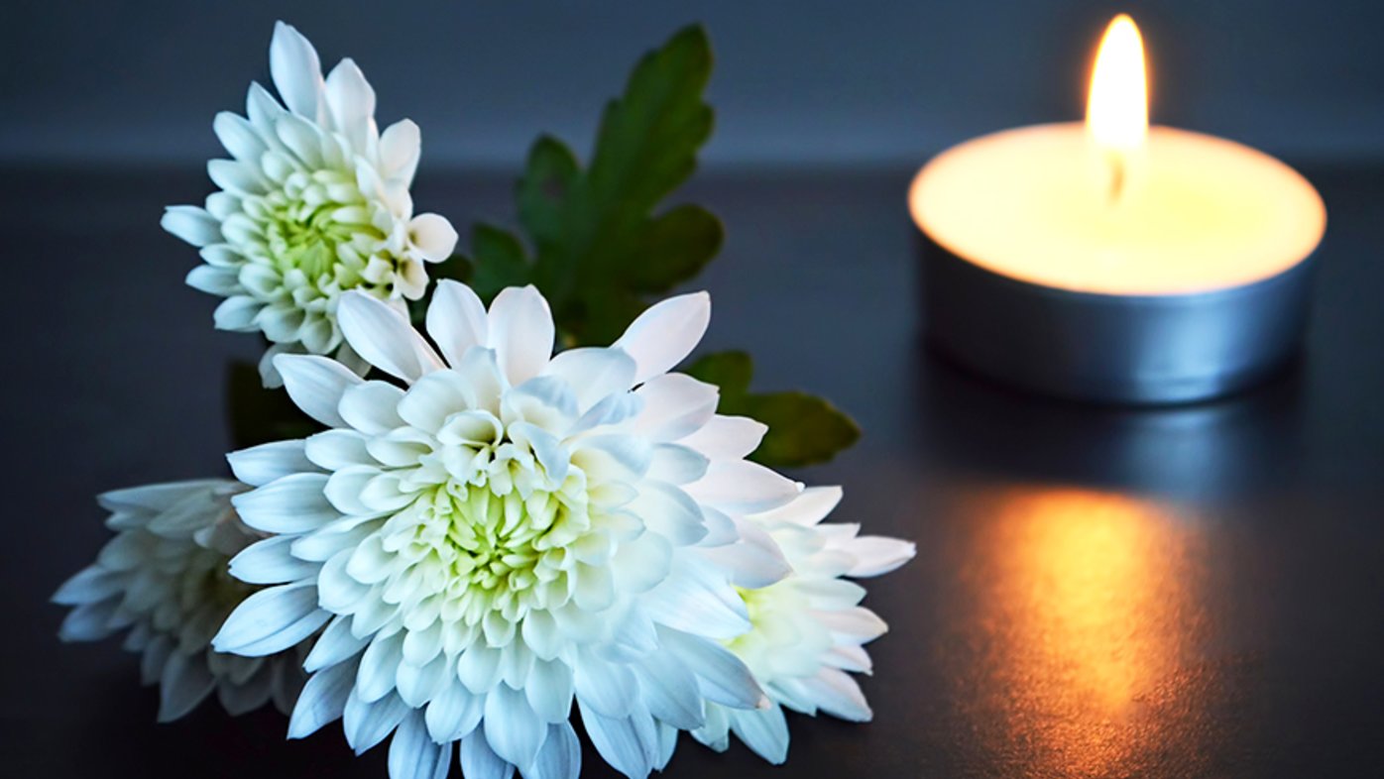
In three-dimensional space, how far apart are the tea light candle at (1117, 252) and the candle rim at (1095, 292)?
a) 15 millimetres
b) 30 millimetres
a
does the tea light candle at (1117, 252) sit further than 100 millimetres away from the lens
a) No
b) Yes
b
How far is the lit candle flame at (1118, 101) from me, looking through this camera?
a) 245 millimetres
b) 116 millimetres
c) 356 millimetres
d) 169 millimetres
a
